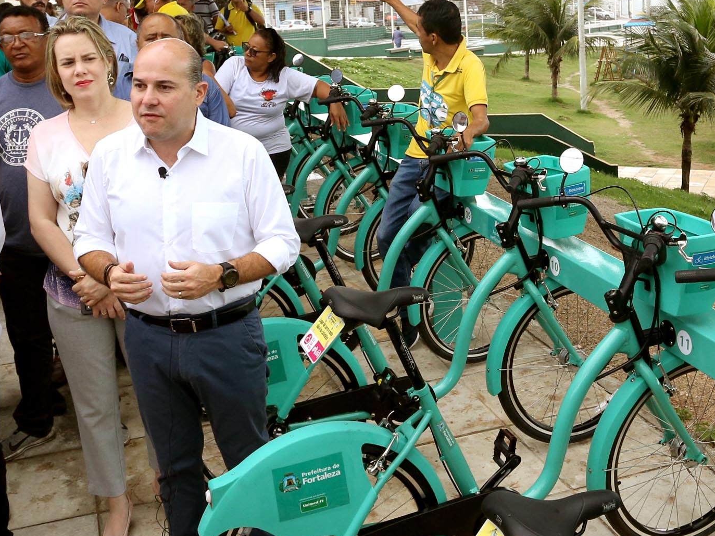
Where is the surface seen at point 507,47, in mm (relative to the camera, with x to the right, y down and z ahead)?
(5049, -7351, 34645)

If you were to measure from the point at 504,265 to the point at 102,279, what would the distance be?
161 cm

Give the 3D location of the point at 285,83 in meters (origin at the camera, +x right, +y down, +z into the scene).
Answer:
(-0.41, -1.10, 6.42)

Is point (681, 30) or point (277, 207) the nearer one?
point (277, 207)

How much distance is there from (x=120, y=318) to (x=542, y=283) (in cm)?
159

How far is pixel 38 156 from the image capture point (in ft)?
11.5

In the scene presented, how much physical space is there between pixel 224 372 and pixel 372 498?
0.55 meters

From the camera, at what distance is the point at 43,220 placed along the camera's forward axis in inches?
139

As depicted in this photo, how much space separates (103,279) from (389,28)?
1735 inches

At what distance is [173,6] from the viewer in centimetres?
733

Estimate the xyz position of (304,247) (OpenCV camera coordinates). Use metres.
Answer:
(-0.28, -0.11, 5.93)

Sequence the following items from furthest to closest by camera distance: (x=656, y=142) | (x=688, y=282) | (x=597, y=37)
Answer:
(x=597, y=37), (x=656, y=142), (x=688, y=282)

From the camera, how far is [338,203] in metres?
7.39

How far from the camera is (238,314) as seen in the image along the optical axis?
9.97 ft

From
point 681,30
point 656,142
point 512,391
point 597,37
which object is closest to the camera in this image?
point 512,391

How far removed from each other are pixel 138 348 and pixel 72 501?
4.88ft

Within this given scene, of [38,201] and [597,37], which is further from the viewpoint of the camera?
[597,37]

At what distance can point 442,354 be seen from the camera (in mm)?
5242

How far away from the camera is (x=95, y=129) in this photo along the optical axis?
3.49 m

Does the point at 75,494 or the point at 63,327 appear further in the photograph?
the point at 75,494

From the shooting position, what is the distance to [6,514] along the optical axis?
362 centimetres

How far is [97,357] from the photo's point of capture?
145 inches

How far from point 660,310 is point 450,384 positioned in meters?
0.99
